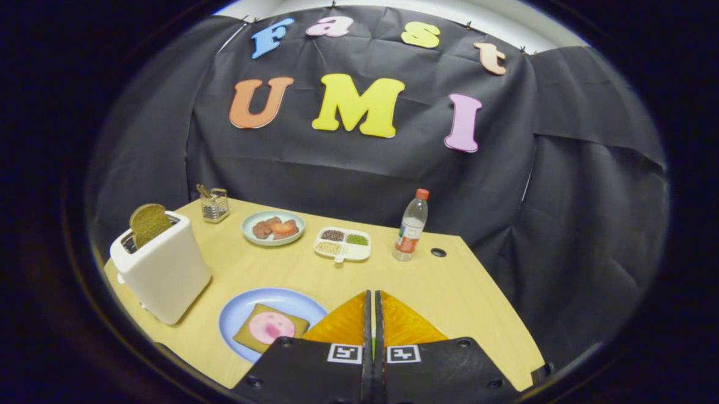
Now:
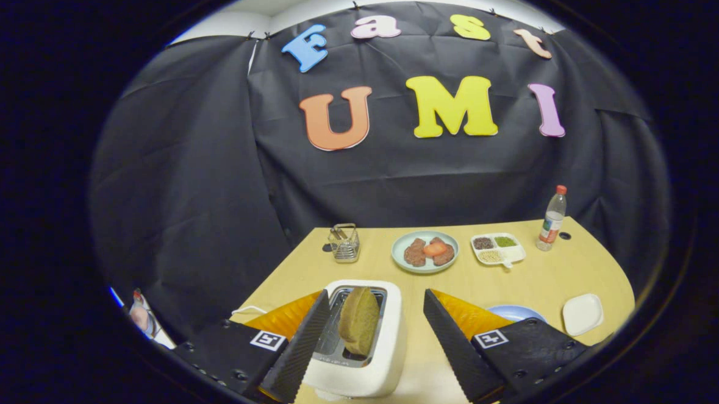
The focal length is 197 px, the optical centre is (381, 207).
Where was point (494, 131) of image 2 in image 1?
[391, 134]
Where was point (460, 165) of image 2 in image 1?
[345, 159]
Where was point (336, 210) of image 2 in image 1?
[232, 181]
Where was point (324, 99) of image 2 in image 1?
[255, 83]
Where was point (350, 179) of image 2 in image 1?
[248, 157]
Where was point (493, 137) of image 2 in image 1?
[388, 140]
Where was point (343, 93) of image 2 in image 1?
[270, 80]
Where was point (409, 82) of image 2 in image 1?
[325, 78]
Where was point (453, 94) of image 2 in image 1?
[360, 93]
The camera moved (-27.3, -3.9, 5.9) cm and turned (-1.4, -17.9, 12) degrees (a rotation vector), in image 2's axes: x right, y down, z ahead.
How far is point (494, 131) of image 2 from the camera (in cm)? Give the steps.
Match in image 1: (391, 134)
Lens distortion: too large to triangulate
Depth by eye ≈ 66.1 cm
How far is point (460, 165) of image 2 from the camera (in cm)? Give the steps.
Match in image 1: (345, 159)
Lens distortion: too large to triangulate
Depth by eye ≈ 74.1 cm
